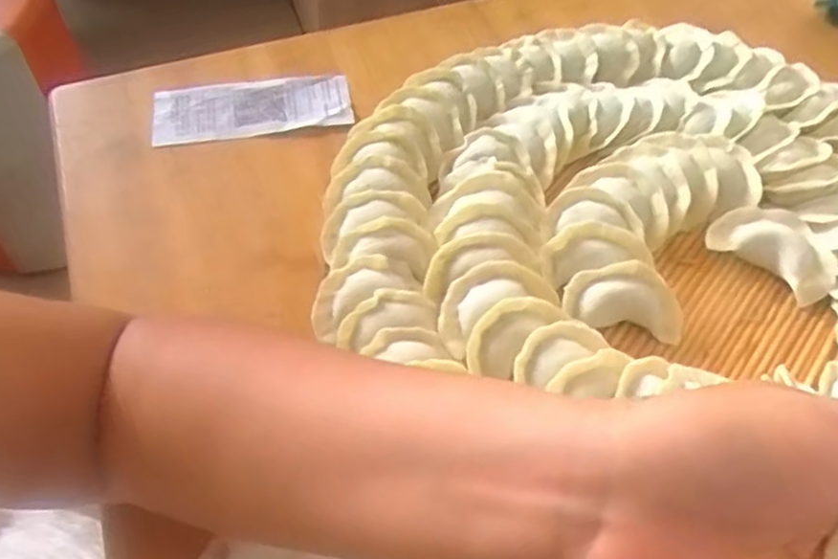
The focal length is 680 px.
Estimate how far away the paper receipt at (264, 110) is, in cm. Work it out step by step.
Opposite edges: (152, 119), (351, 97)
Real span: about 14.2 cm
Apparent span = sqrt((351 - 152)^2 + (119 - 97)^2) = 200 px
Distance = focal length * real span / apparent span = 680 * 14.2 / 200 = 48.3 cm
